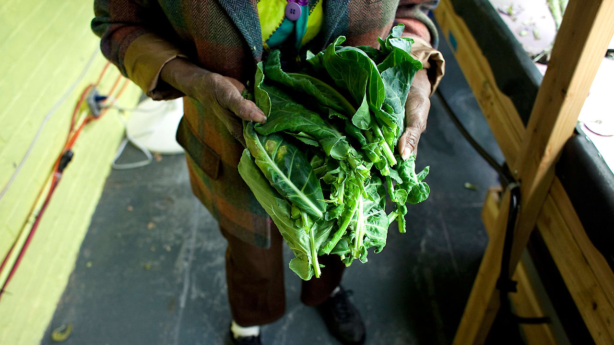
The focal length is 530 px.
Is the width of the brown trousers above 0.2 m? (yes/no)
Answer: yes
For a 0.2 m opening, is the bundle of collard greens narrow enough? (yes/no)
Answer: no
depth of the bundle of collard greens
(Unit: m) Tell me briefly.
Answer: It's about 0.860 m away.
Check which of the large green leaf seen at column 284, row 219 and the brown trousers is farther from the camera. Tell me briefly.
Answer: The brown trousers is the more distant one.
